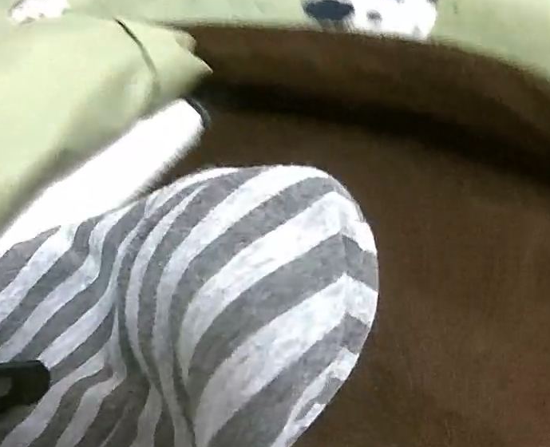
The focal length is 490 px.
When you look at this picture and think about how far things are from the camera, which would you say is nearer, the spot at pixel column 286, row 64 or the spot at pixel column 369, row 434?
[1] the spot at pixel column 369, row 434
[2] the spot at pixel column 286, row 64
1
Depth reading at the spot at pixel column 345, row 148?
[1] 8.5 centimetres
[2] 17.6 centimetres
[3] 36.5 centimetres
3
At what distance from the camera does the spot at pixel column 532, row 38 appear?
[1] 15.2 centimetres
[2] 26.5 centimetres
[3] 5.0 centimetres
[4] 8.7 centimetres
2
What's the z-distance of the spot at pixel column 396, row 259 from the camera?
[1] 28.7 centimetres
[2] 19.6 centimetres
1
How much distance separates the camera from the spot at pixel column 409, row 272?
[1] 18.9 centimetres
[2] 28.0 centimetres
2
